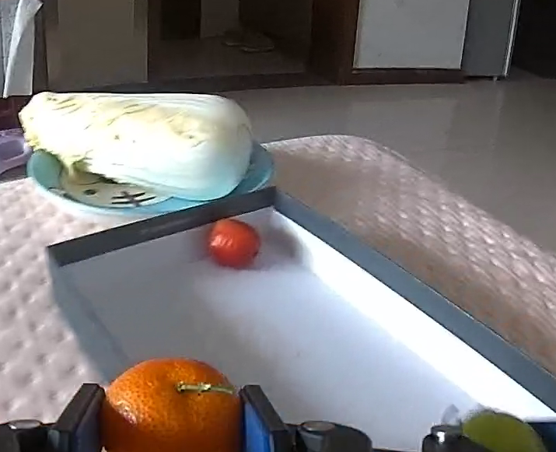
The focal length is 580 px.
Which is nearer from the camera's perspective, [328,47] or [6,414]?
[6,414]

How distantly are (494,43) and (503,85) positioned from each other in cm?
28.6

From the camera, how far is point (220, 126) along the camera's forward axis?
444mm

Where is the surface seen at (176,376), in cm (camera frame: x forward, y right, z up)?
(13.9, -2.5, -3.7)

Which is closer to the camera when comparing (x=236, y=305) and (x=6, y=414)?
(x=6, y=414)

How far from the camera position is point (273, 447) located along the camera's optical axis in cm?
11.1

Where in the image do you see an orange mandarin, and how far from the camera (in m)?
[172, 425], 0.129 m

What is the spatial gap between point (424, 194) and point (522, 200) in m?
1.563

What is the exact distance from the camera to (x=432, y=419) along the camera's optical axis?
29.3cm

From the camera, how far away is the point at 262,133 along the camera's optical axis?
2.156 metres

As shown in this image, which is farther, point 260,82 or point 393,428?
point 260,82

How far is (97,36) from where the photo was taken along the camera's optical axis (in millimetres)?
2015

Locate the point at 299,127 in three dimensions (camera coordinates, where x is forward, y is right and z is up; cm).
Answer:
(224.6, 9.0, 38.4)

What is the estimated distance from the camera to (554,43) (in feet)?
12.030

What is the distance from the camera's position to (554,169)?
7.348ft

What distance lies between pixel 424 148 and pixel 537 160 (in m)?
0.549

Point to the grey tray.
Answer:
(96, 312)

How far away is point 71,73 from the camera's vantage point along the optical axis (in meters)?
2.018

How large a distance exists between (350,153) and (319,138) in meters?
0.044

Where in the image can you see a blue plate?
(148, 199)
